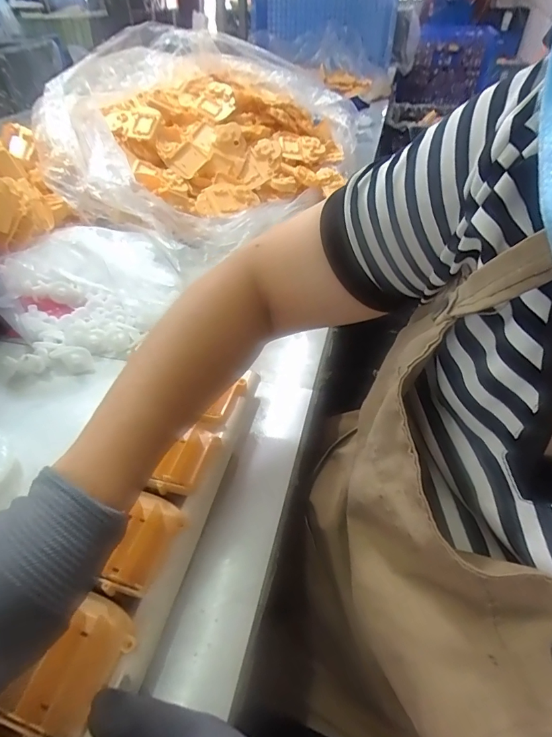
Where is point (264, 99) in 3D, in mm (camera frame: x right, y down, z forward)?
(-24, -575, 929)

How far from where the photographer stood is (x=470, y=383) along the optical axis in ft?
0.74

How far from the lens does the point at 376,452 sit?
238 mm

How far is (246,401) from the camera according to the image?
1.294ft

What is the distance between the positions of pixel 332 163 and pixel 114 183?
0.50m

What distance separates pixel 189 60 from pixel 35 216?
1.744 ft

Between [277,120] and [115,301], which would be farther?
[277,120]

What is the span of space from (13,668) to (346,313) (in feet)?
0.92

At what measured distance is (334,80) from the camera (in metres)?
1.63

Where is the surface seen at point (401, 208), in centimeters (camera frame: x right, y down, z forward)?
(7.3, -9.2, 24.9)

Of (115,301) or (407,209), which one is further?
(115,301)

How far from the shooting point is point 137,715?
213 mm

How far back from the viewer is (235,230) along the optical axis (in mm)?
690

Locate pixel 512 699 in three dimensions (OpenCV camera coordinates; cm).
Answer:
(9.8, 13.7, 17.6)

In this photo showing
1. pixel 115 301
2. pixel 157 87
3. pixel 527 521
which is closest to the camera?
pixel 527 521

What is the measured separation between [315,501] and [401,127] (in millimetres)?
1662

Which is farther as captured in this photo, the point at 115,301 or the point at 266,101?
the point at 266,101

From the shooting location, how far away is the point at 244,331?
30.4 centimetres

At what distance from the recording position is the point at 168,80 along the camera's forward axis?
87.1cm

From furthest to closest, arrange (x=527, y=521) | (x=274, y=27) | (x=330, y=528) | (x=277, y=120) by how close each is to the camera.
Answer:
(x=274, y=27) > (x=277, y=120) > (x=330, y=528) > (x=527, y=521)

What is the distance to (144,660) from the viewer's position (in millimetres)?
236

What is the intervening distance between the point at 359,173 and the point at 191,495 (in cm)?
25.1

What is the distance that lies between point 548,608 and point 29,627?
22.8 cm
